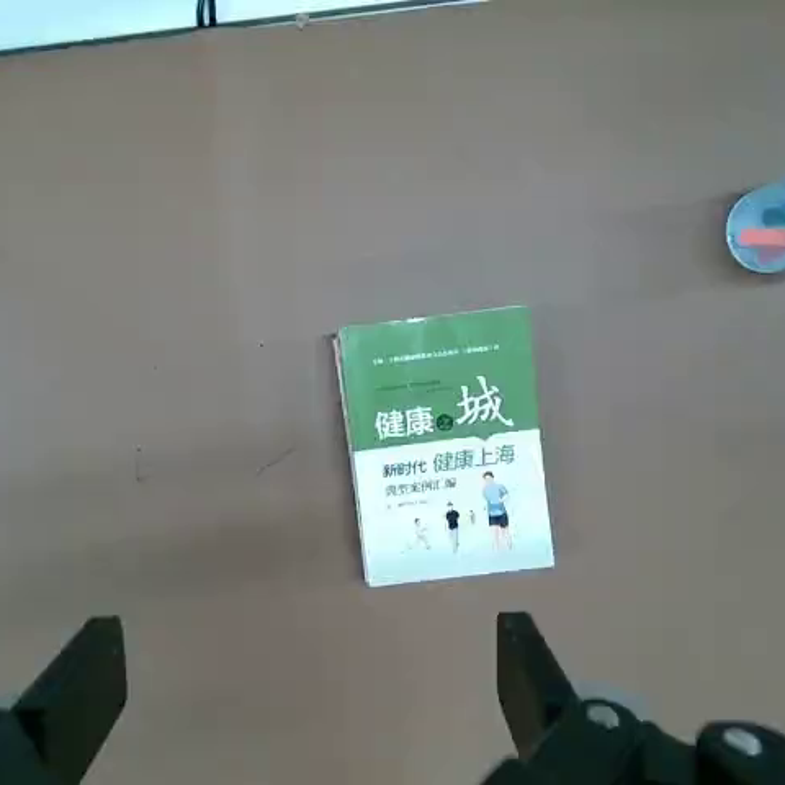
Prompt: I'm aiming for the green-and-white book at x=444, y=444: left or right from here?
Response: right

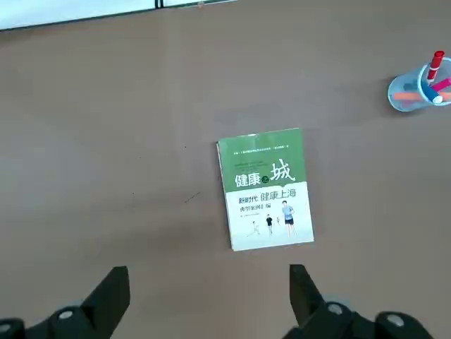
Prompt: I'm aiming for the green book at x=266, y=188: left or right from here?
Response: right

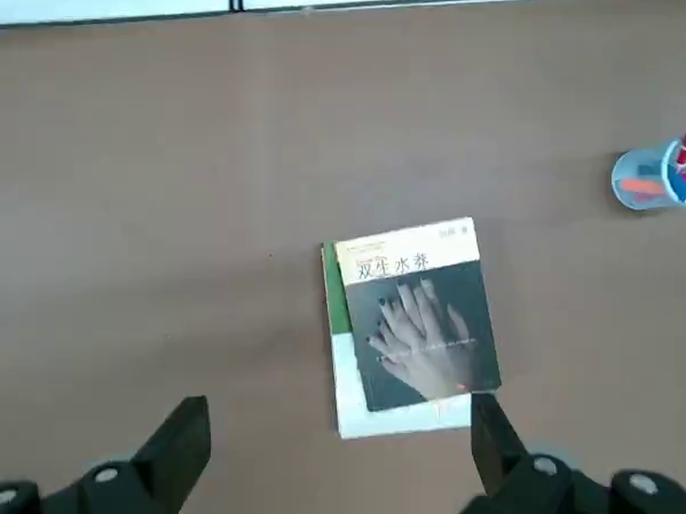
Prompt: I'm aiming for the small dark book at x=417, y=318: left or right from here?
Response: right

